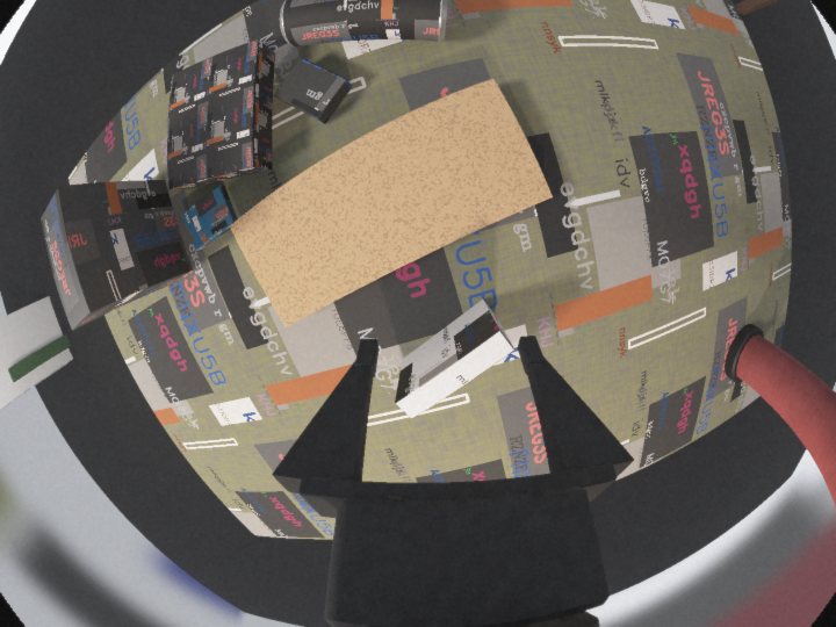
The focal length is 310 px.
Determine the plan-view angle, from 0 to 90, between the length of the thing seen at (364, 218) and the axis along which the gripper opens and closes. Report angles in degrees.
26
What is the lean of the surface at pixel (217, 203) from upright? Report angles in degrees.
89
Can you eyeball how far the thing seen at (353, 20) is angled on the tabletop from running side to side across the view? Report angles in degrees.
4
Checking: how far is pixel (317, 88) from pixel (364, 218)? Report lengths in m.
0.12
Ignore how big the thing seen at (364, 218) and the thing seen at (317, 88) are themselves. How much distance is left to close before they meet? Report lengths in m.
0.03
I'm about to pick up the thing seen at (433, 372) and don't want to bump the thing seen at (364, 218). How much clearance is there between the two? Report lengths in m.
0.06
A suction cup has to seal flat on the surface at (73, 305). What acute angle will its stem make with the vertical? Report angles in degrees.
0
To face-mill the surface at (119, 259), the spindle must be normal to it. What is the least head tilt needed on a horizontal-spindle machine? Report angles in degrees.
0
